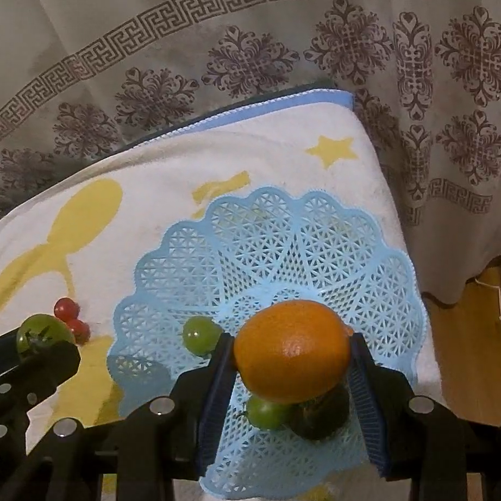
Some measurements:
Once the picture is given a quarter turn to the left, is the green fruit at pixel (200, 333) positioned lower or higher than the green tomato at pixel (40, 331)? Higher
If tape were laid horizontally from the left edge of the picture, which would it reach only using more tape, the small orange fruit at pixel (290, 350) or the green fruit at pixel (200, 333)? The small orange fruit
If this scene were split into depth-ordered layers for compositing, would the layer for the small orange fruit at pixel (290, 350) sit below the layer for the green fruit at pixel (200, 333)? No
